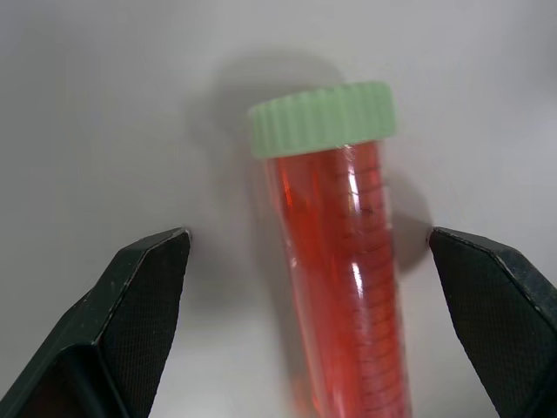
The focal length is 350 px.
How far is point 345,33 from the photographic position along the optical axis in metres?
0.092

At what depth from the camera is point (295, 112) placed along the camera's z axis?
0.071 m

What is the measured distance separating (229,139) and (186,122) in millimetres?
13

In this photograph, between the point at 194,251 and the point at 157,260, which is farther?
the point at 194,251

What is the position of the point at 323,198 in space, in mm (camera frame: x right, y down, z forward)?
(10, -2, 78)

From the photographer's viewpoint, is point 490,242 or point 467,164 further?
point 467,164

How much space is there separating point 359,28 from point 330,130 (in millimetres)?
40

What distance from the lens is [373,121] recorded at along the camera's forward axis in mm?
76

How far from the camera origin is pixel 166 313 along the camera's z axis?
0.266ft

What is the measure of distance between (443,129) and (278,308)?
0.240 ft

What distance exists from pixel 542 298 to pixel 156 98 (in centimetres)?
9.8

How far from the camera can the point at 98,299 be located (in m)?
0.062

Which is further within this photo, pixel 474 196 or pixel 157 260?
pixel 474 196

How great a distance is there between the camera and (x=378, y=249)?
0.085 metres

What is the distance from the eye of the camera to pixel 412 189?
0.102m

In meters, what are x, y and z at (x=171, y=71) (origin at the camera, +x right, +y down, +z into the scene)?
(-0.029, -0.037, 0.092)

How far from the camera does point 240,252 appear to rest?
4.13 inches

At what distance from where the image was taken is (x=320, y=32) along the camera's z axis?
0.301 feet

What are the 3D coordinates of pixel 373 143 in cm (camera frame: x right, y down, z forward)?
(2.2, -1.6, 8.1)

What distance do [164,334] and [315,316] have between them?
0.037 meters

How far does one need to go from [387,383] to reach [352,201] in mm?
53
